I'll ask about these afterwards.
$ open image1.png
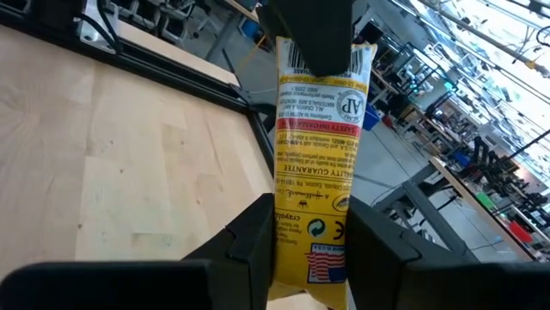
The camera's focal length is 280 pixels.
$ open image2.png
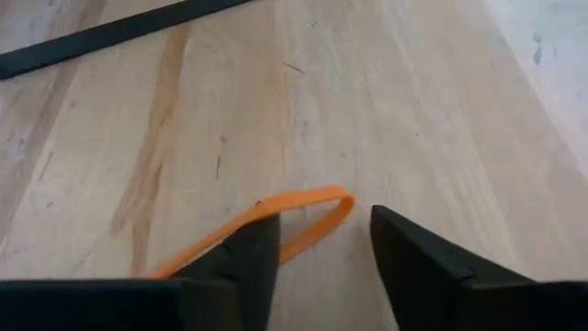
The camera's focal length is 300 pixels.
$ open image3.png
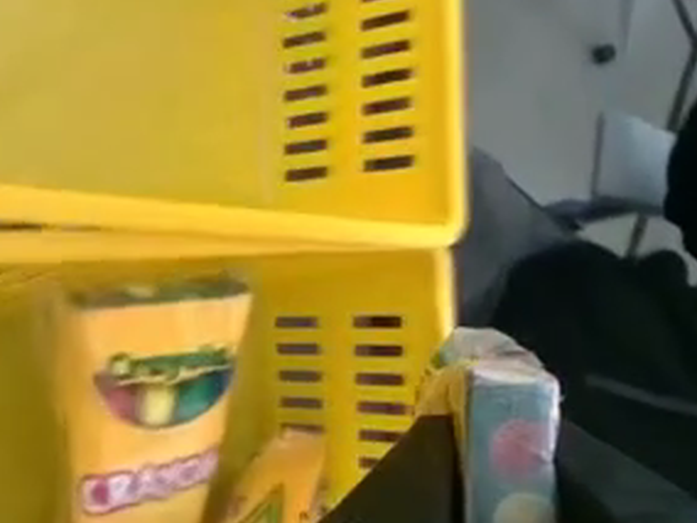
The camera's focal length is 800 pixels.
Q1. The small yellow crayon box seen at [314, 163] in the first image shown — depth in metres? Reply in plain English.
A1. The camera's distance to the small yellow crayon box seen at [314, 163] in the first image shown comes out to 0.09 metres.

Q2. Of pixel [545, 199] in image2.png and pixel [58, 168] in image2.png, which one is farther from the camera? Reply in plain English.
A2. In terms of distance to the camera, between pixel [58, 168] in image2.png and pixel [545, 199] in image2.png the larger belongs to pixel [545, 199] in image2.png.

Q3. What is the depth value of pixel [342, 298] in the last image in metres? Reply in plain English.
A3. Along the camera's viewing axis, pixel [342, 298] in the last image is 0.21 metres out.

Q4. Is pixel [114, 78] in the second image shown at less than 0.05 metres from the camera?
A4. No.

